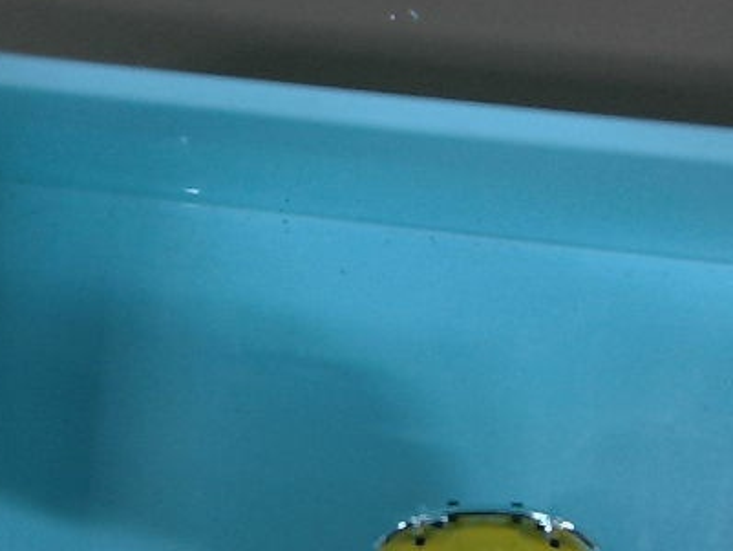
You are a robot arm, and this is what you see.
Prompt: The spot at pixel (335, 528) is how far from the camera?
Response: 20.8 centimetres

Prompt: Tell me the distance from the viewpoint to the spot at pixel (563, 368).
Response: 20.1 centimetres

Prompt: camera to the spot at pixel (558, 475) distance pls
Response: 20.1 centimetres

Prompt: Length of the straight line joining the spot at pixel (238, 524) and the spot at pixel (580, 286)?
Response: 10.3 centimetres

